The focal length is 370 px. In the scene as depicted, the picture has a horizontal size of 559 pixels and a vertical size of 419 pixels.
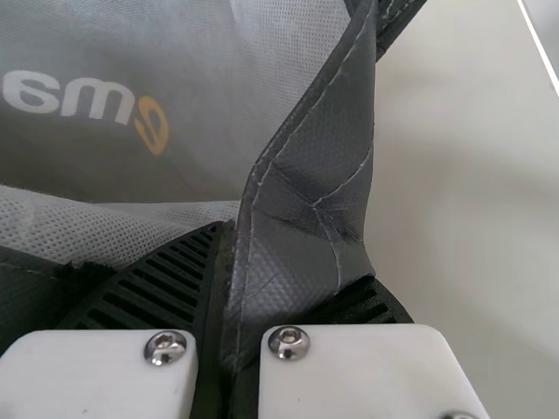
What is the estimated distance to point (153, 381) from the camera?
58mm

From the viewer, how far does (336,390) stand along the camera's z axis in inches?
2.26

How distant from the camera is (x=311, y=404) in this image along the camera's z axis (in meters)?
0.055

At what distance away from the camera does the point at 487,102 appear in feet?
0.965

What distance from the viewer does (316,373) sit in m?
0.060

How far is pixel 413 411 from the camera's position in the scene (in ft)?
0.181

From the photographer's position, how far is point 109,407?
5.5 cm
